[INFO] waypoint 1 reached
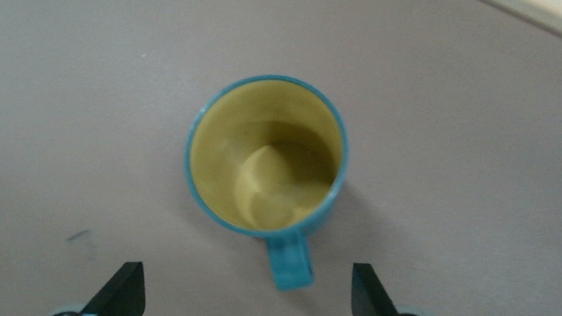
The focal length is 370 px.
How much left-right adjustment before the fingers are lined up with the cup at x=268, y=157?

Right: 0.8 cm.

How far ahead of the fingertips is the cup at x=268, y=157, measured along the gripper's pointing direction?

11.6 cm.

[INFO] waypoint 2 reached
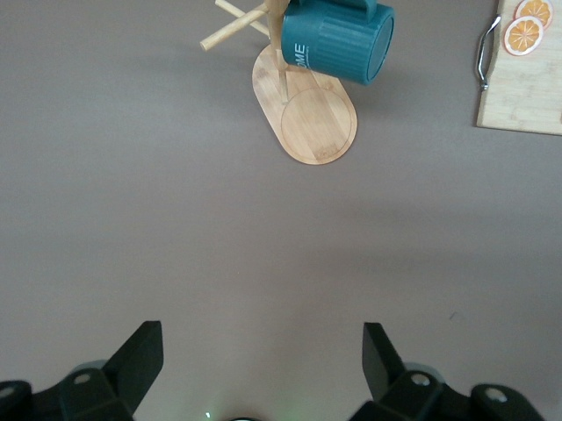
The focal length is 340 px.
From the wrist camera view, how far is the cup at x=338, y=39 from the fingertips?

29.6 cm.

